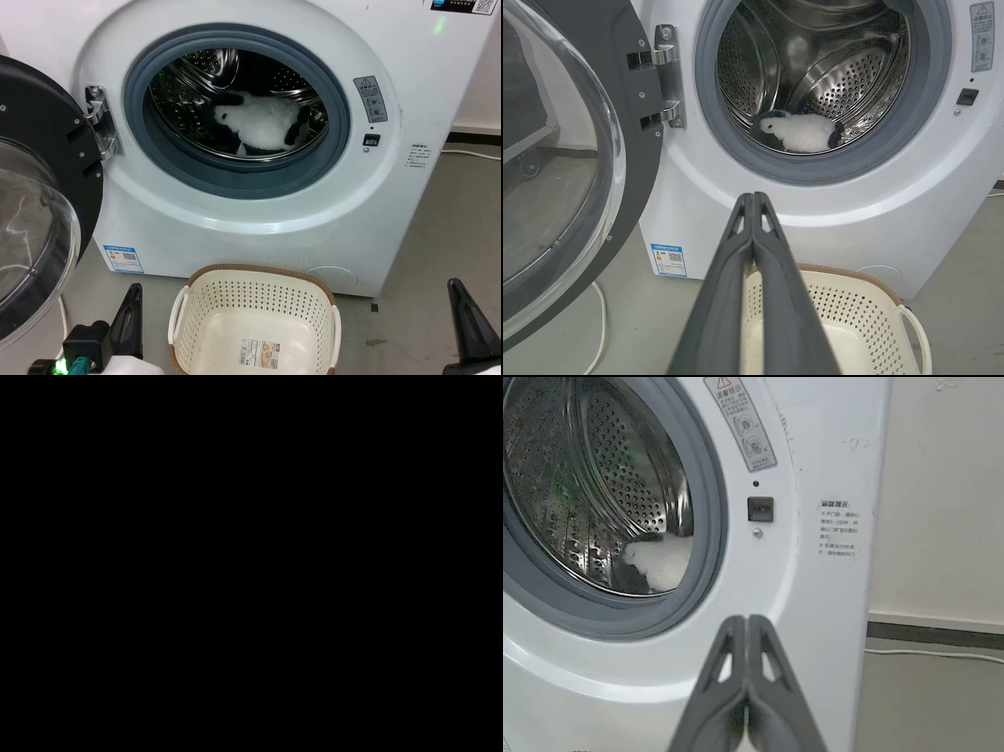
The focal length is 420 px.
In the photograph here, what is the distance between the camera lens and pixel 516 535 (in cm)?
53.3

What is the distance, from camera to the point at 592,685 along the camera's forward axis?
20.25 inches

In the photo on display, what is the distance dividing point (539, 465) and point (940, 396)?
66.3 centimetres

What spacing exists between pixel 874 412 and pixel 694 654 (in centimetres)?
30.0

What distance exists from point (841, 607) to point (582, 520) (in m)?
0.474

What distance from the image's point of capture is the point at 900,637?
950 mm

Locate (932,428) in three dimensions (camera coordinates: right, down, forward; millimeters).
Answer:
(321, -244, 773)

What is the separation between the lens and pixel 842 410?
299mm

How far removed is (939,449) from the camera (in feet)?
2.574

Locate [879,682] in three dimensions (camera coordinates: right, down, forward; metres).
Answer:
(0.257, 0.243, 0.837)

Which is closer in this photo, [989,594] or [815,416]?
[815,416]

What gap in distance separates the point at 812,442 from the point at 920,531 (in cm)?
61.3

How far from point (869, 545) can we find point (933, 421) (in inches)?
21.57

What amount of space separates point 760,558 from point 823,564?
6.3cm

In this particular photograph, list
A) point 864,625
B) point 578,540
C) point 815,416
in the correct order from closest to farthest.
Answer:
point 815,416 → point 864,625 → point 578,540

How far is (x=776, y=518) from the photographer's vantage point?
1.193 ft

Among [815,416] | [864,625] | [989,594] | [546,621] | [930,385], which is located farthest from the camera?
[989,594]

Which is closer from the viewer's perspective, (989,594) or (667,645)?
(667,645)

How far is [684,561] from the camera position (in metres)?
0.607

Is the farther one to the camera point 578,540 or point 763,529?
point 578,540

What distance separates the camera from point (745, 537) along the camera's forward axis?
1.247ft

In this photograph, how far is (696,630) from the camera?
0.441m

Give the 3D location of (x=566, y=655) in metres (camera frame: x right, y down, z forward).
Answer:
(-0.242, 0.118, 0.514)
